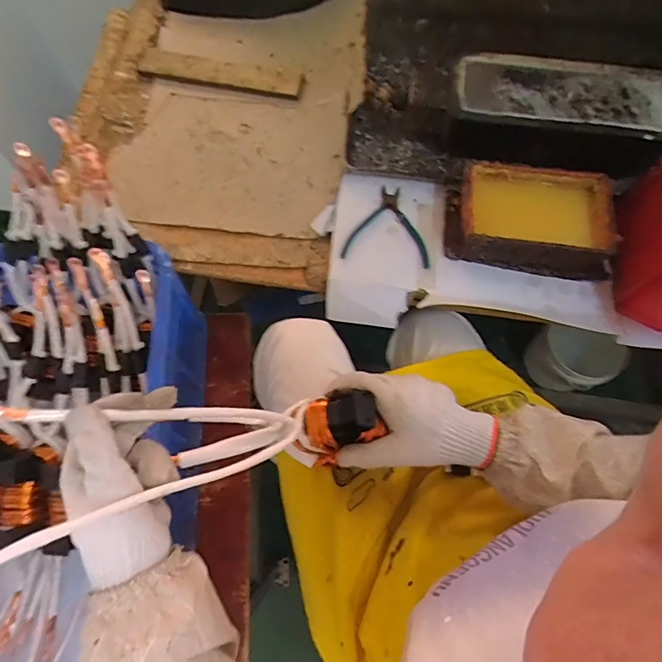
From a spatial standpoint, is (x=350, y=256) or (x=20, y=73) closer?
(x=350, y=256)

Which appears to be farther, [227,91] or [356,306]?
[227,91]

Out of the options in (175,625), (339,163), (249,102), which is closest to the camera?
(175,625)

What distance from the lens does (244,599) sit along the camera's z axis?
0.590 metres

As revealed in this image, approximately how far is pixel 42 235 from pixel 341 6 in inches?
26.07

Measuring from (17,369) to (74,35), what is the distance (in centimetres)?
140.4

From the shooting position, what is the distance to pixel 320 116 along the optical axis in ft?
2.415

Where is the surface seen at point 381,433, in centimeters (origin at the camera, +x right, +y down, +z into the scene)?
(4.7, 9.7, 40.9)

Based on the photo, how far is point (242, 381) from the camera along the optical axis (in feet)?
2.274

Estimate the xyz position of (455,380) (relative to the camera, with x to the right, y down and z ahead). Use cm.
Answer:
(16.3, 6.4, 56.8)

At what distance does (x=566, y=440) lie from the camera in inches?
15.53

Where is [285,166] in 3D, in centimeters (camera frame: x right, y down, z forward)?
(-7.7, -27.7, 73.3)

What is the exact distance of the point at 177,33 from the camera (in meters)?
0.846

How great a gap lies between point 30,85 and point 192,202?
4.413 feet

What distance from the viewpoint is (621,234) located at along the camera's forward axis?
58.7cm

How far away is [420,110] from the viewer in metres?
0.681

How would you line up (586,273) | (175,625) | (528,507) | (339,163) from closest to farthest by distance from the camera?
1. (175,625)
2. (528,507)
3. (586,273)
4. (339,163)

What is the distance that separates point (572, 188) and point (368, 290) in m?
0.332

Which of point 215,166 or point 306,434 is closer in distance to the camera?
point 306,434

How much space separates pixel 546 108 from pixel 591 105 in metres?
0.074

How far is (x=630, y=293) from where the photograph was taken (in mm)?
584

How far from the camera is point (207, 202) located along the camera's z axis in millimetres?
706

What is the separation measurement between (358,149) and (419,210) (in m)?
0.148
